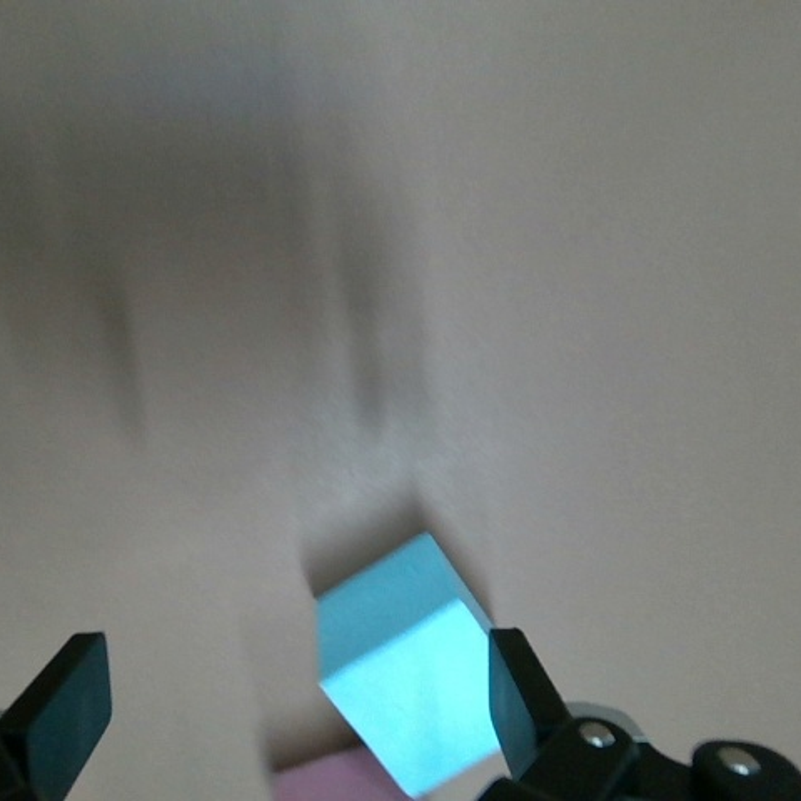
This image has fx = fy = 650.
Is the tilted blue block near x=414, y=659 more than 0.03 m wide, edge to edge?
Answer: Yes.
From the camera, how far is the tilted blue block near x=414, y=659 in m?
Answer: Approximately 0.228 m.
